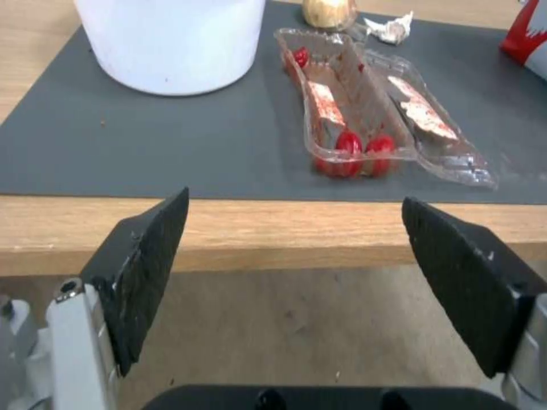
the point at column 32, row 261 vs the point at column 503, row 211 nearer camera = point at column 32, row 261
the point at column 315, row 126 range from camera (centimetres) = 25.2
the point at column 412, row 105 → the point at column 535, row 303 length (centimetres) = 26.6
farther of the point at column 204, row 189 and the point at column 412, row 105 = point at column 412, row 105
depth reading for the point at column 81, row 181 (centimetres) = 20.6
